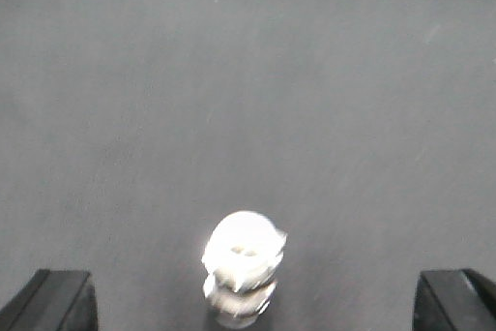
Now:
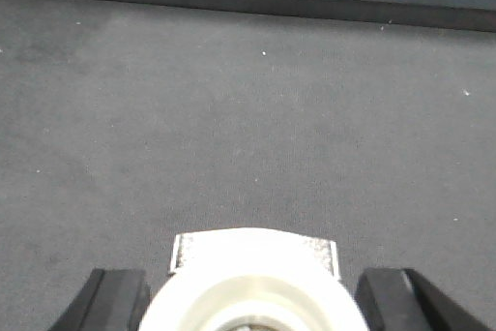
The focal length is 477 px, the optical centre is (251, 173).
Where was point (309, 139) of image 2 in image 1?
[267, 76]
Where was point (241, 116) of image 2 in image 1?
[194, 52]
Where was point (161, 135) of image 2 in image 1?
[105, 68]
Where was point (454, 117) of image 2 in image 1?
[417, 59]
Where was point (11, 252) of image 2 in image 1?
out of view
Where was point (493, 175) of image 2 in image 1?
[455, 114]
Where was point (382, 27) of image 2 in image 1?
out of view
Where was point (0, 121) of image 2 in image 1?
out of view
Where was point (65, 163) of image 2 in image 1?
out of view
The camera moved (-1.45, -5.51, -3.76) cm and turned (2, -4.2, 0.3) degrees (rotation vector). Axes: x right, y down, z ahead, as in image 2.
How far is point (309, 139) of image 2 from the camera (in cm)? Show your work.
Match in image 1: (267, 76)
Lens distortion: small
Without the rotation = (267, 76) rotated by (-2, 4.2, -0.3) degrees = (301, 93)
Shift in y = 93 - 139 = -46 px
Pixels from centre = 93 - 173 = -80 px
Depth = (focal length × move down - pixels from centre × move ahead) / shift = (477 × (-5.51) - (-80) × (-3.76)) / (-46) = (-2628.27 - 300.8) / (-46) = -2929.07 / (-46) = 63.7 cm
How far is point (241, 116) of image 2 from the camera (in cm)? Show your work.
Match in image 1: (194, 52)
Lens distortion: small
Without the rotation = (194, 52) rotated by (-2, 4.2, -0.3) degrees = (229, 70)
Shift in y = 70 - 116 = -46 px
Pixels from centre = 70 - 173 = -103 px
Depth = (focal length × move down - pixels from centre × move ahead) / shift = (477 × (-5.51) - (-103) × (-3.76)) / (-46) = (-2628.27 - 387.28) / (-46) = -3015.55 / (-46) = 65.6 cm
